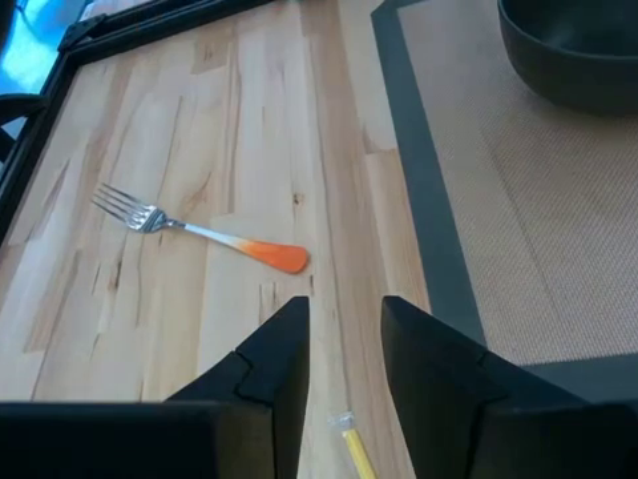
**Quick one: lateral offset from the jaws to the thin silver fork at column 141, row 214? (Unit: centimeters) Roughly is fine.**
left: 16 centimeters

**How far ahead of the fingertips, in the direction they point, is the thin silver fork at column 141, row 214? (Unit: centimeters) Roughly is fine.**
28 centimeters

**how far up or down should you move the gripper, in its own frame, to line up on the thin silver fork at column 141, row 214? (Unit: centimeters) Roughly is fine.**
down: 5 centimeters

